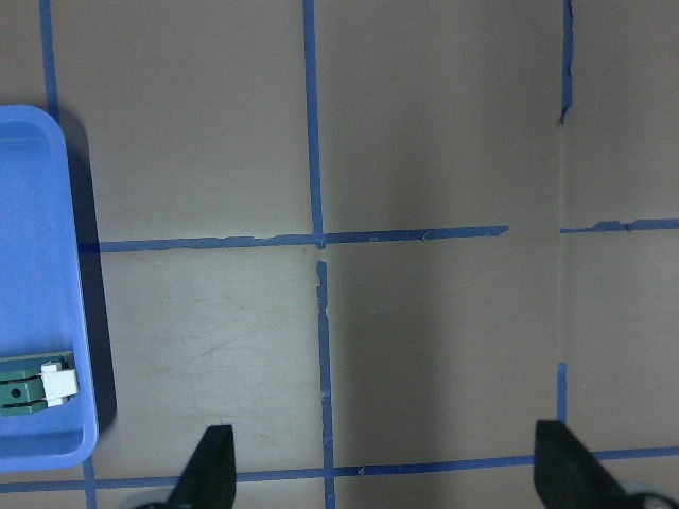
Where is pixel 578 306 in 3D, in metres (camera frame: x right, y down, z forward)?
(0.236, 0.054, 0.493)

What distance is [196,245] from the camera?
0.47 m

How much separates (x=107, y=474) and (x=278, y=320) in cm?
23.6

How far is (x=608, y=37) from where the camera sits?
1.527 ft

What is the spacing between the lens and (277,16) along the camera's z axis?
45.4 centimetres

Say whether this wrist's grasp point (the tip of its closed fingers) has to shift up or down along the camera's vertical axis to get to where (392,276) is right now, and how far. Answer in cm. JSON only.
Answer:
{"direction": "up", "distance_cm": 3.6}

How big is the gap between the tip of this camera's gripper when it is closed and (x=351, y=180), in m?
0.34

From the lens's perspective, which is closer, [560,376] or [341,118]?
[341,118]

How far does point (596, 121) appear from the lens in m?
0.47

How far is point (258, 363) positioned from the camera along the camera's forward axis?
48.8 centimetres

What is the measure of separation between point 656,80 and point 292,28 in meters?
0.35

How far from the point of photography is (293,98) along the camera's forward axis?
18.20 inches

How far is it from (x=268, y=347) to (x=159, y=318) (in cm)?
11.0

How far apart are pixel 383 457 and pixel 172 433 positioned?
21.5 centimetres

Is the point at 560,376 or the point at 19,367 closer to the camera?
the point at 19,367

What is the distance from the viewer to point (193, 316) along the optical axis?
481mm

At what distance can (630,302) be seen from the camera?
49.4 cm

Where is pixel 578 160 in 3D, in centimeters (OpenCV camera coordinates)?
(22.8, -9.1, 47.7)

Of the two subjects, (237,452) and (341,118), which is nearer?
(341,118)

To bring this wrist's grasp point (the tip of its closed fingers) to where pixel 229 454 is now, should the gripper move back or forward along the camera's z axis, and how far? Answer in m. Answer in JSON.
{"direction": "back", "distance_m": 0.019}

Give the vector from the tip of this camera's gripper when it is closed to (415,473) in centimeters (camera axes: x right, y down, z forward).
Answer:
(6.2, 16.9, 34.5)

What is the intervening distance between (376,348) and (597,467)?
377 millimetres

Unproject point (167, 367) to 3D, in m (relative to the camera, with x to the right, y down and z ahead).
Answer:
(-0.175, 0.113, 0.486)

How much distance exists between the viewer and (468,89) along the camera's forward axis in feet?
1.53

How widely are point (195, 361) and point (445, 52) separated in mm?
383
